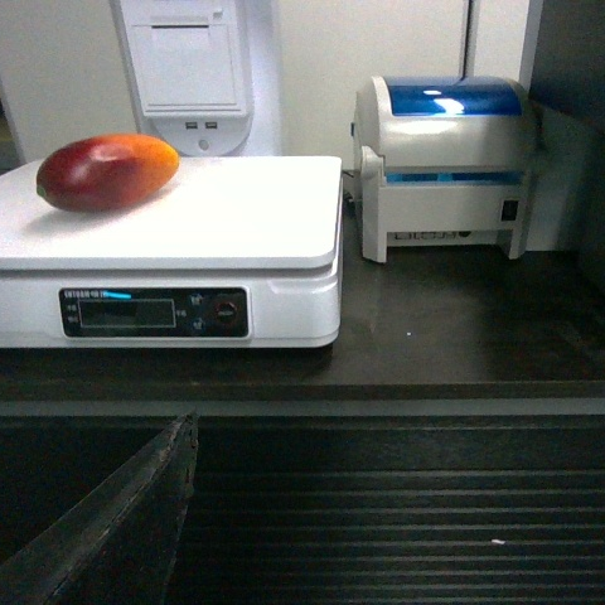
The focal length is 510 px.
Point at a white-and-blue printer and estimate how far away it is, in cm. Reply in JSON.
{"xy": [445, 145], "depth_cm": 47.9}
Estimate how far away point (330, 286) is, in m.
0.363
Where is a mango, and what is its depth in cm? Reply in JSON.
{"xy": [100, 173], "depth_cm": 38.5}
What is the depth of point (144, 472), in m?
0.082
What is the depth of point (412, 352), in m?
0.399
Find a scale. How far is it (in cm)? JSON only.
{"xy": [136, 284], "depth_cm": 34.8}
